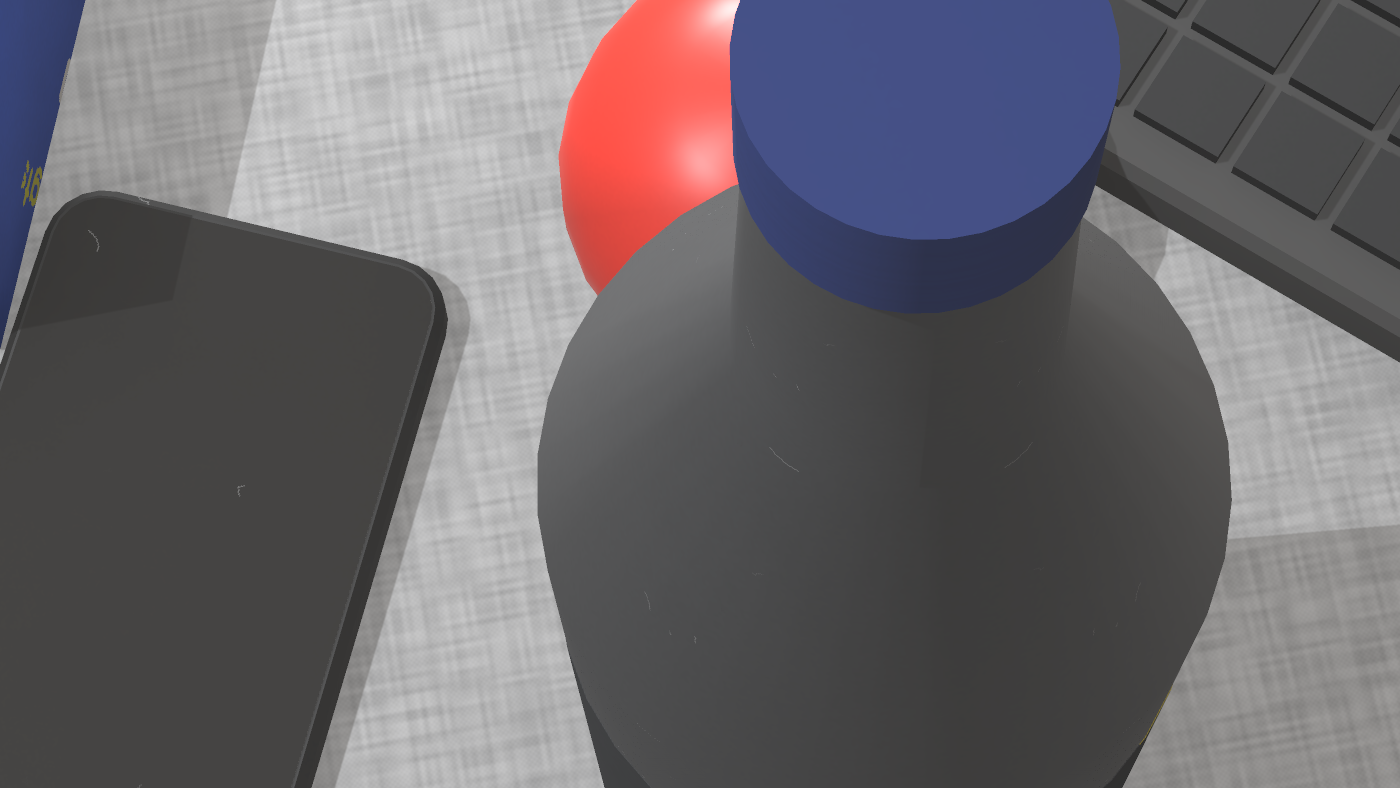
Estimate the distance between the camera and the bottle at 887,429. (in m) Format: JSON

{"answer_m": 0.298}

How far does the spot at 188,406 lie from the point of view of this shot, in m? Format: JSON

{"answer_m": 0.559}

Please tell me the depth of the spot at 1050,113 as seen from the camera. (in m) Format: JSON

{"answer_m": 0.256}

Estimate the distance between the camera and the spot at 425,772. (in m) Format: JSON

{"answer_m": 0.547}

